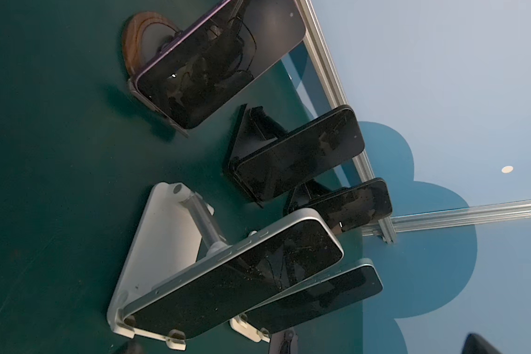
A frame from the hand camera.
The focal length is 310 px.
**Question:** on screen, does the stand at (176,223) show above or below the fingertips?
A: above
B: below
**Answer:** A

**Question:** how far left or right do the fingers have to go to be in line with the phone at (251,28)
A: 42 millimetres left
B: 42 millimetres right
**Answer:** A

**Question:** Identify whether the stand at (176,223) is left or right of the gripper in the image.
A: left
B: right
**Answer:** A

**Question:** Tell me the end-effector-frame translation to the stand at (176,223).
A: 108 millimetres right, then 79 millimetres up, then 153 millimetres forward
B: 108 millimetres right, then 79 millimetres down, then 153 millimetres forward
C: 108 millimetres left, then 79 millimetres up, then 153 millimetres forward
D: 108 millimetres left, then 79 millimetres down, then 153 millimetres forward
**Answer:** D

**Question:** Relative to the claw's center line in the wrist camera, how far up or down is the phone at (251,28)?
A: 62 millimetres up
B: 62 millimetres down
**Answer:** A

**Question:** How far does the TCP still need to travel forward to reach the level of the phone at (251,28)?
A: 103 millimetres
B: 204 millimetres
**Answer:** B

